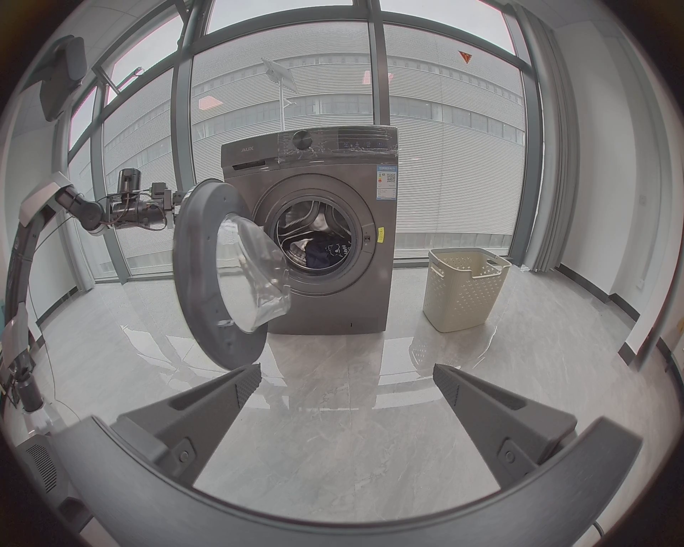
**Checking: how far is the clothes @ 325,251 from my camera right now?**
roughly 32.1 inches

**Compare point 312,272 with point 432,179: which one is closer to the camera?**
point 312,272

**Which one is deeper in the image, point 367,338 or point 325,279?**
point 367,338

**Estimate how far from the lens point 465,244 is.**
roughly 59.8 inches

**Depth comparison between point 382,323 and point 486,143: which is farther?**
point 486,143

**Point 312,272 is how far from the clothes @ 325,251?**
roughly 4.8 inches

